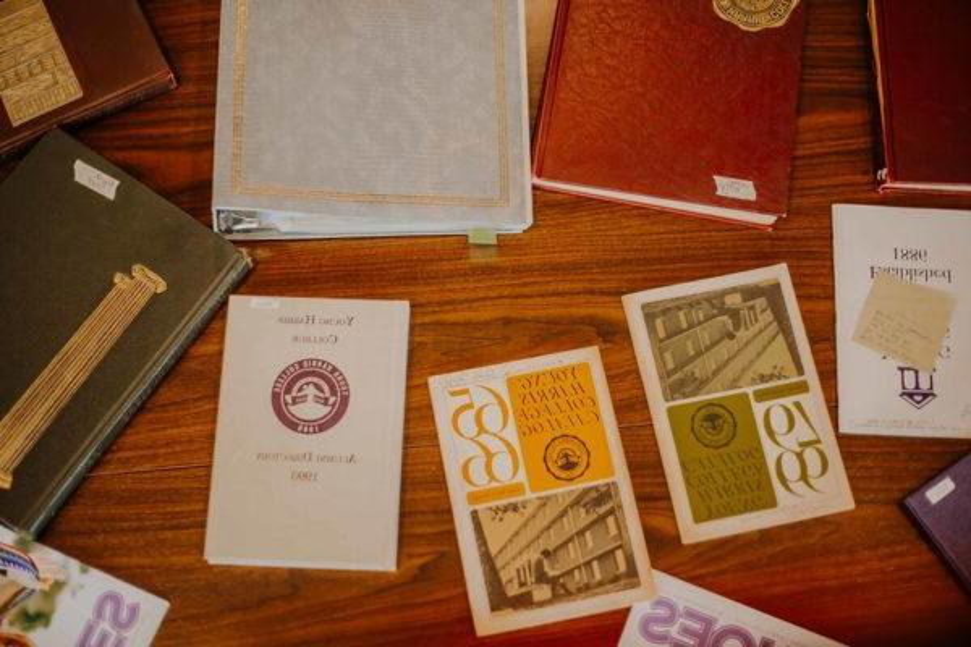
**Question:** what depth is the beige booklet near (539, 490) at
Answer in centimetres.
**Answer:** 92.8

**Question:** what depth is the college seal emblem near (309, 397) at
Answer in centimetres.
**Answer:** 93.4

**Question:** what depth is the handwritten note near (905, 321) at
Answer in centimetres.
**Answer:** 96.7

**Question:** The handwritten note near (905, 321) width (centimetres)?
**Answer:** 7.8

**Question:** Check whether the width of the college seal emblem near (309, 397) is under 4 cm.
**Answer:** nope

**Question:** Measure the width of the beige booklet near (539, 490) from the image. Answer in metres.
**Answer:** 0.156

